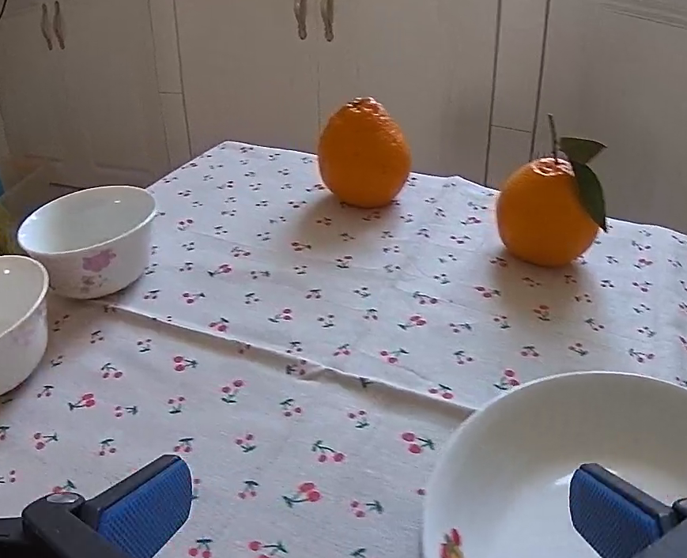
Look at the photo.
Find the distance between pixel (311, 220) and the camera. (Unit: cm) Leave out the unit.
49.6
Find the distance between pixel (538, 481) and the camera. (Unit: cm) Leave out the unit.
25.9
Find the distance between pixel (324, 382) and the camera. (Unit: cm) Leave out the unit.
33.2
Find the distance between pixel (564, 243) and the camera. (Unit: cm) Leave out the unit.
40.8
